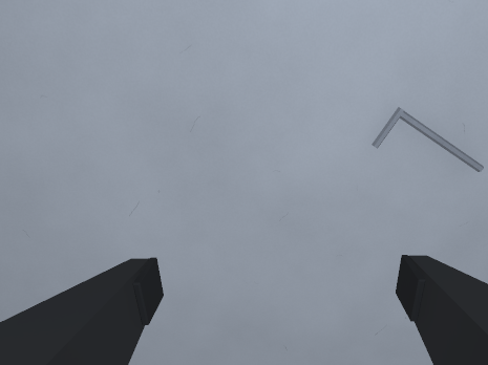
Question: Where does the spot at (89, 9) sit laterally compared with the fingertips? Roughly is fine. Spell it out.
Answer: Three inches to the left.

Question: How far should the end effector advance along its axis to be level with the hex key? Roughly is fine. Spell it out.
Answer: Two inches.

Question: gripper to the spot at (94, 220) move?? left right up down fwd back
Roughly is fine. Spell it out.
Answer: Four inches to the left, then zero inches up, then two inches forward.

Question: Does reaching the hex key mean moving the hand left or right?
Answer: Right.

